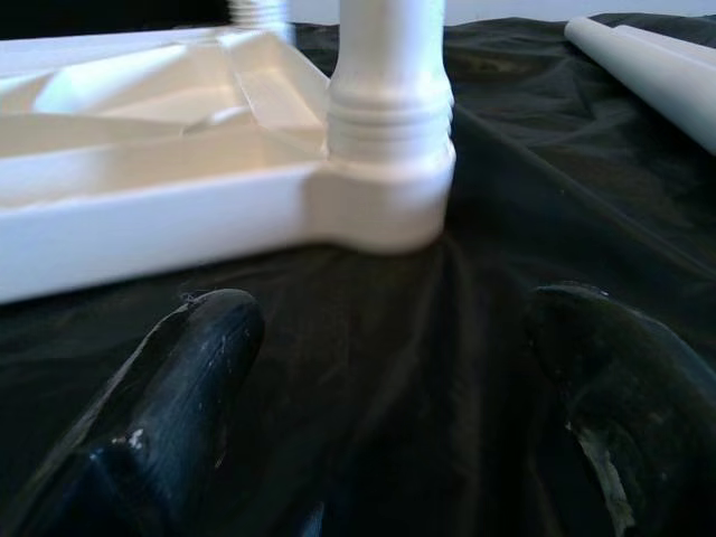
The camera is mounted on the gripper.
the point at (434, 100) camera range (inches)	6
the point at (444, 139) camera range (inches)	7
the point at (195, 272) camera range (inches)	7
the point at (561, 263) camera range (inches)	6
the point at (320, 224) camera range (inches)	7
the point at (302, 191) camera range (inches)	6
